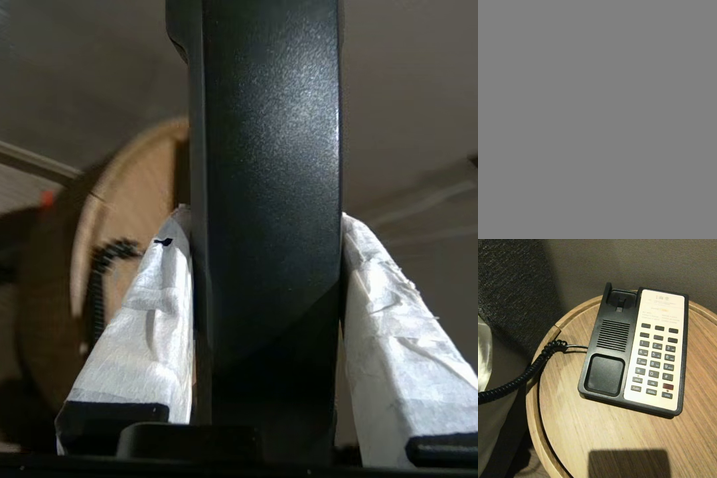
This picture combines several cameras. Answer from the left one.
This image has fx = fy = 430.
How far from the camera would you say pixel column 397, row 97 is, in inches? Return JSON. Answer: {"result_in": 24.5}
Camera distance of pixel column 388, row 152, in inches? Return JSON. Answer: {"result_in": 30.3}
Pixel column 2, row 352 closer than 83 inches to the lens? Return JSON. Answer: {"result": true}
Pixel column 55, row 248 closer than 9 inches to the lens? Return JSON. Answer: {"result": false}
